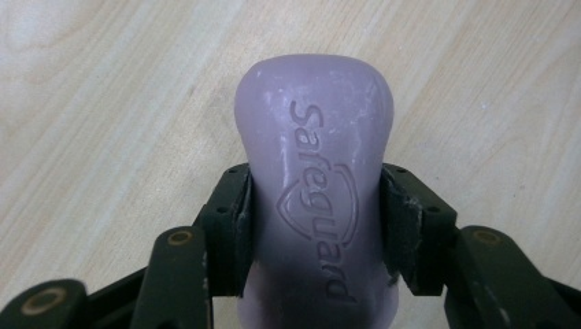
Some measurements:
What's the distance from my viewpoint to the spot at pixel x=561, y=74?
Answer:
129 millimetres
What depth does the camera see the spot at pixel x=366, y=235 at?
Answer:
83 millimetres
i need the depth for the spot at pixel x=281, y=82
Answer:
81 millimetres
How far into the scene is the spot at pixel x=262, y=257, counting from the camera?
Answer:
85 millimetres
Find out if the spot at pixel x=229, y=313 is farther than 200 millimetres from the camera
Reply YES or NO.
Answer:
NO
How much distance lies between the spot at pixel x=82, y=113 and the spot at pixel x=170, y=261, point to point?
Answer:
93 millimetres
